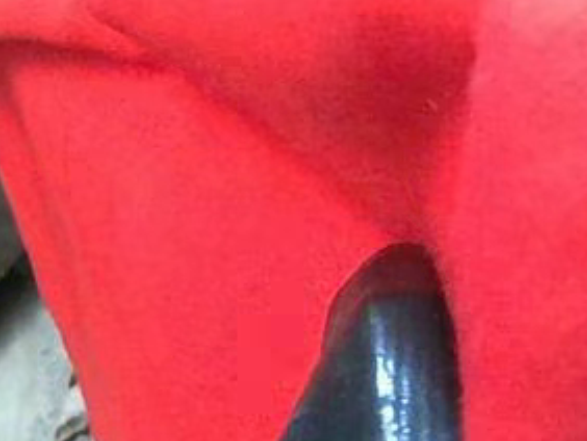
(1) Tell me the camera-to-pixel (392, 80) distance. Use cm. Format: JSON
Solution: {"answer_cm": 7.5}
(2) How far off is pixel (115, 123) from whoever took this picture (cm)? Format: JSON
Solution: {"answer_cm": 14.5}
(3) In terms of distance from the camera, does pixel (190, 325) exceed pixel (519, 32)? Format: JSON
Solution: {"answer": true}
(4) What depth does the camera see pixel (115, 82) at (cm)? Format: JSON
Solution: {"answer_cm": 14.4}
